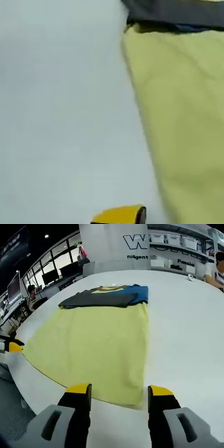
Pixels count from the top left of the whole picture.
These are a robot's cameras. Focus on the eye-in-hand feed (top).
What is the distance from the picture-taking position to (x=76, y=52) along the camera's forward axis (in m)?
0.240

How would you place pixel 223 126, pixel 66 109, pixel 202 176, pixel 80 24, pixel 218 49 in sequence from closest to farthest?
pixel 202 176 < pixel 223 126 < pixel 66 109 < pixel 218 49 < pixel 80 24

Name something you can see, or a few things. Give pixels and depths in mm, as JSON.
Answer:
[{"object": "white counter", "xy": [22, 112], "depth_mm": 193}]

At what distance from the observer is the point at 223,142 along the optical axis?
0.148m

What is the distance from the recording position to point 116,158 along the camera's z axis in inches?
6.10

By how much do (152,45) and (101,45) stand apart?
6.2cm

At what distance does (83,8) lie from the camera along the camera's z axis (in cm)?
31.8

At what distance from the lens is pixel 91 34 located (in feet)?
0.857

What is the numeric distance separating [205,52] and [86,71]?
13.8 centimetres

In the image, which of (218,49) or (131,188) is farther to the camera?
(218,49)

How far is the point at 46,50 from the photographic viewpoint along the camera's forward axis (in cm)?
25.0

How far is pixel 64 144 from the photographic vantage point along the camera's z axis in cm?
16.7

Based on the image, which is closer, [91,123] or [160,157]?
[160,157]

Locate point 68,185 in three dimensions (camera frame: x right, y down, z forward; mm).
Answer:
(-36, 52, 146)

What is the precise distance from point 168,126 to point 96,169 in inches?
2.67

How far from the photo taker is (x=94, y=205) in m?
0.135

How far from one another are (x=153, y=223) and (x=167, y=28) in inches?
9.11

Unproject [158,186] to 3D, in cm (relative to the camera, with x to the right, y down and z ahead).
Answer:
(3.0, 5.3, 13.7)
